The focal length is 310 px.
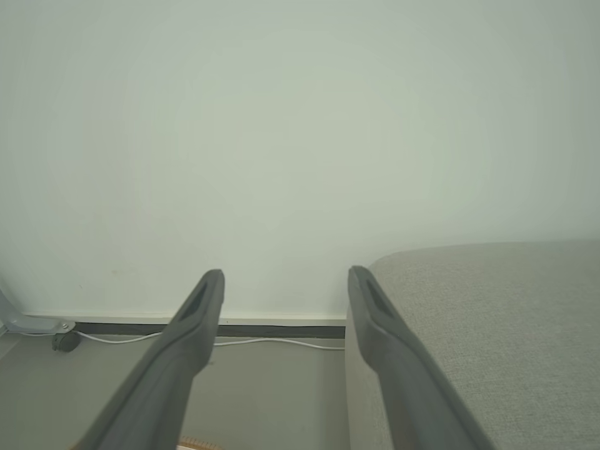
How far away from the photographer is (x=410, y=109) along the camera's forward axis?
1.754 ft

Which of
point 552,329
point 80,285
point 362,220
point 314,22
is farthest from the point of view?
point 80,285

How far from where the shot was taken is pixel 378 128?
0.552m

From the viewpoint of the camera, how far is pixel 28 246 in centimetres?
71.8

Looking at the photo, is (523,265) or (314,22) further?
(314,22)

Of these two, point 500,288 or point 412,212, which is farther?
point 412,212

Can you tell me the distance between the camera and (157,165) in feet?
1.987

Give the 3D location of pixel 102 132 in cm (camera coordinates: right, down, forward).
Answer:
(-38.4, -18.1, 57.9)

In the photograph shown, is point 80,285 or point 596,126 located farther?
point 80,285

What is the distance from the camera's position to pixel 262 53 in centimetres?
50.7

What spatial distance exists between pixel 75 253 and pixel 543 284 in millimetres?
913

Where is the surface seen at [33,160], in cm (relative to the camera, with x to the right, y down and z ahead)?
(-56.4, -13.9, 61.3)

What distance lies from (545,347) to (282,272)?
1.669ft

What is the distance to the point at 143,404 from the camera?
5.8 cm

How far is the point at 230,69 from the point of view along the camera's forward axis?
0.520 metres

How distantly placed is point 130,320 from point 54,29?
66.8 cm

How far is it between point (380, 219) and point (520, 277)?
0.946 feet

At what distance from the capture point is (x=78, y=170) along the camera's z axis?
0.618m

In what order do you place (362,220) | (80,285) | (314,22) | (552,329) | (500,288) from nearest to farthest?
(552,329) → (500,288) → (314,22) → (362,220) → (80,285)

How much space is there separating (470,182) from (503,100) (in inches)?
5.49

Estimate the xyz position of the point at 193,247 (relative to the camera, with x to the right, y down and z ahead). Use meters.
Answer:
(-0.248, 0.052, 0.693)

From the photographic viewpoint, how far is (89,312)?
817mm

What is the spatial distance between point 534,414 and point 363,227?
440mm
